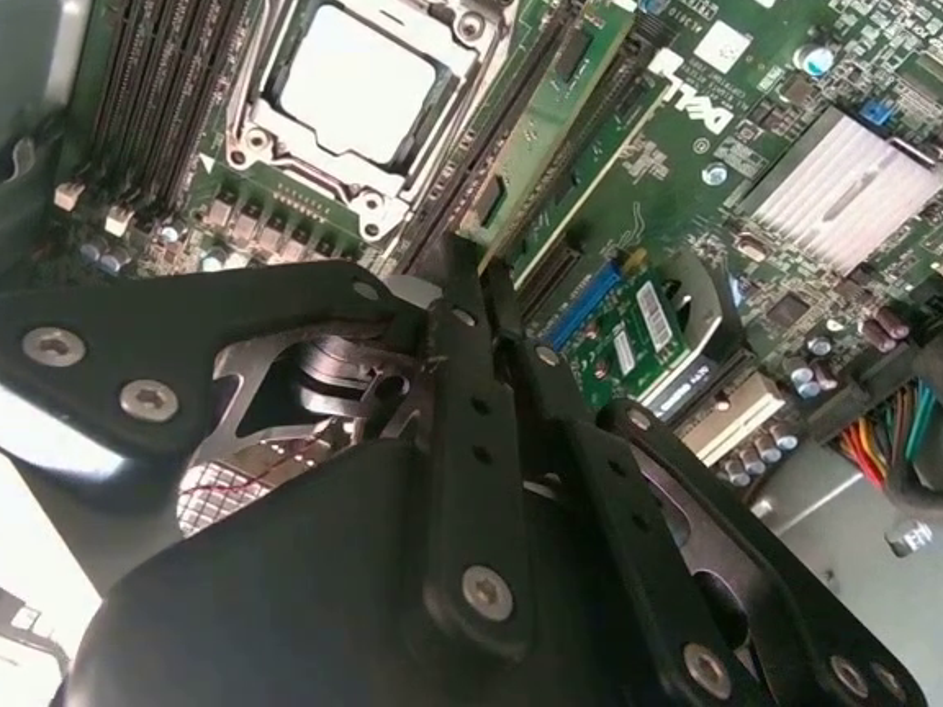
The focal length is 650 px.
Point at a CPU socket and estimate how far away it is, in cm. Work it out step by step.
Position in the image: (359, 77)
Edge pixels: (251, 43), (469, 122)
Apparent span = sqrt((469 - 251)**2 + (122 - 43)**2) = 232 px
Actual span ~ 7.8 cm
Distance = focal length * actual span / apparent span = 650 * 7.8 / 232 = 21.9 cm
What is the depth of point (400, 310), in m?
0.128
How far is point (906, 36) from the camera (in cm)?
19.5
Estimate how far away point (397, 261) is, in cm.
25.7
